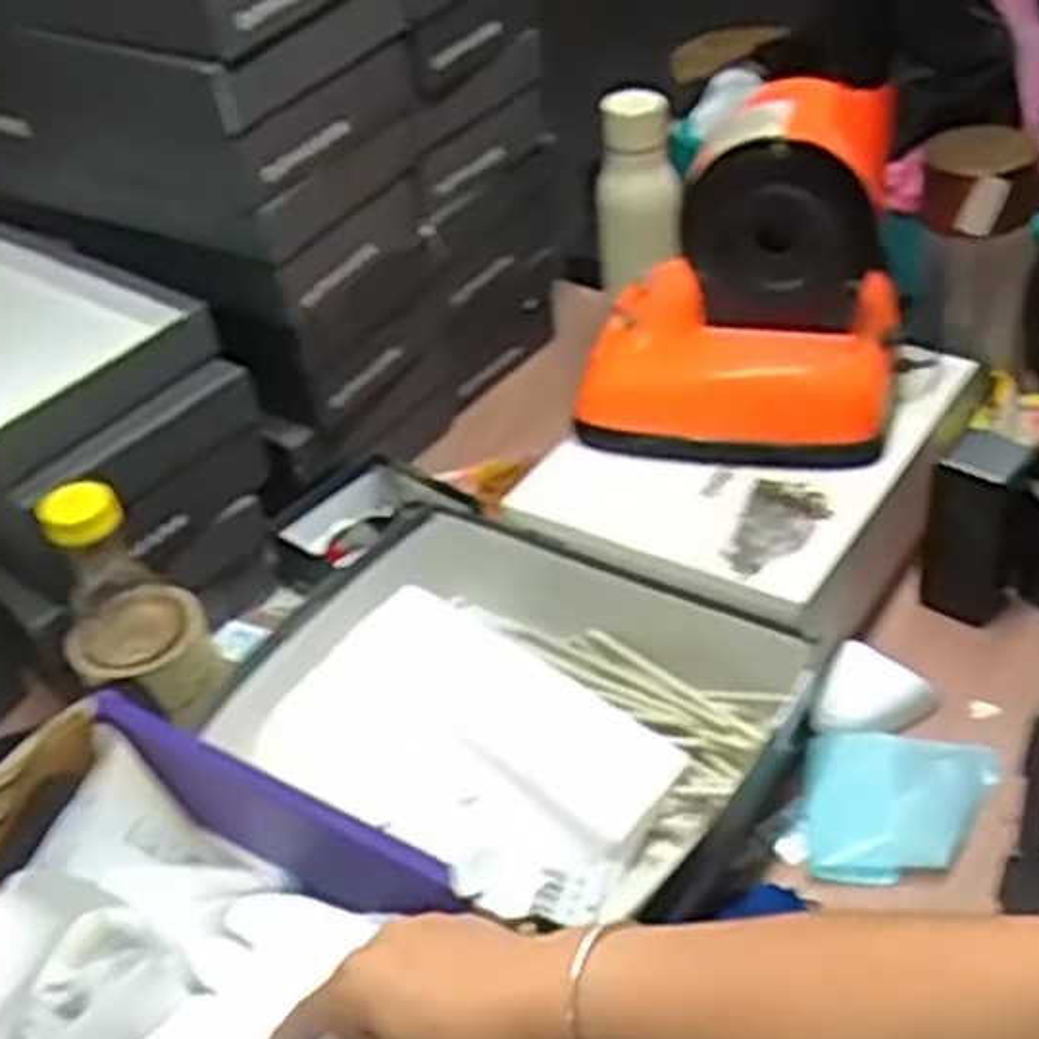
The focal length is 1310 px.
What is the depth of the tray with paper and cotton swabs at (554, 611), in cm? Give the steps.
Endpoints: (305, 602), (775, 802)
Real size ~ 32.5 cm
Size in the image = sqrt((775 - 305)**2 + (802 - 602)**2) = 511 px
Distance from the camera = focal length * real size / size in the image = 1310 * 32.5 / 511 = 83.3 cm
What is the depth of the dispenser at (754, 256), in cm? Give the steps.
Endpoints: (788, 76), (788, 466)
Real size ~ 25.8 cm
Size in the image = 466 - 76 = 390 px
Distance from the camera = focal length * real size / size in the image = 1310 * 25.8 / 390 = 86.7 cm
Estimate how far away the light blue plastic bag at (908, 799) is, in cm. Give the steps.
Endpoints: (803, 781), (998, 781)
Real size ~ 11.9 cm
Size in the image = 998 - 803 = 195 px
Distance from the camera = focal length * real size / size in the image = 1310 * 11.9 / 195 = 79.9 cm
